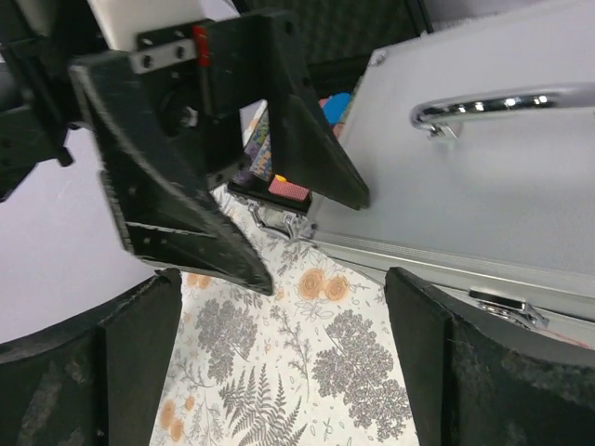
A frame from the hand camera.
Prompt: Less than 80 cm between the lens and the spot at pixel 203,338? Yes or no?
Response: Yes

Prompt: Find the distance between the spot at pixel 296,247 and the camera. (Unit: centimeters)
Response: 52.7 cm

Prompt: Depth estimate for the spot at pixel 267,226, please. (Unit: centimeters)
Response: 57.5 cm

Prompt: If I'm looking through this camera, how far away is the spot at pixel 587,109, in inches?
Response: 6.3 in

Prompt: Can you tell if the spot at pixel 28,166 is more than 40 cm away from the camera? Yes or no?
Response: No

